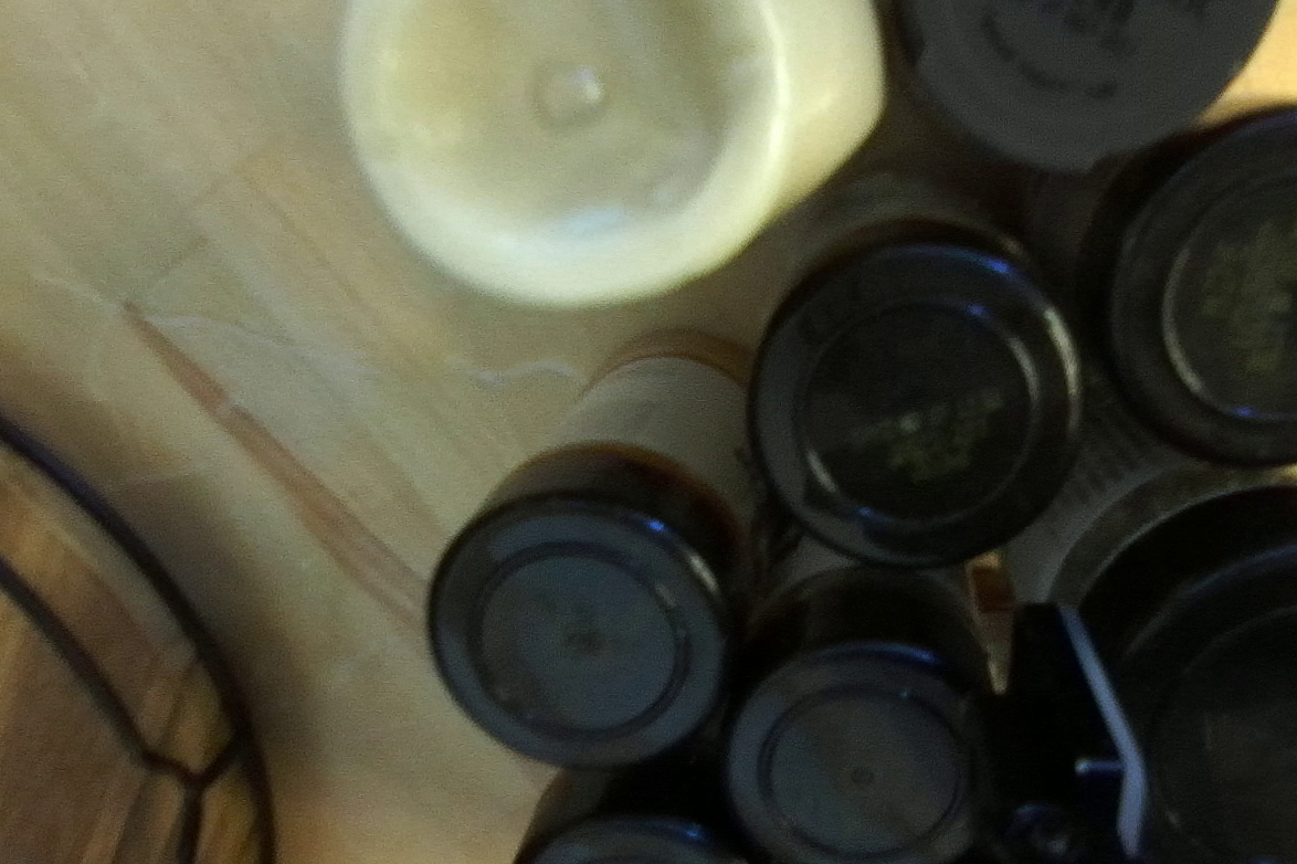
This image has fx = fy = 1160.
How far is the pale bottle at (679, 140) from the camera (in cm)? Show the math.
Actual size ≈ 5.0 cm
Edges: (351, 140), (863, 140)
Apparent size = 863 − 351 = 512 px
Depth = focal length × actual size / apparent size = 1160 × 5.0 / 512 = 11.3 cm
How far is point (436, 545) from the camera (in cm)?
27.5
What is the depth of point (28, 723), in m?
0.268
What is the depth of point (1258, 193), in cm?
13.7
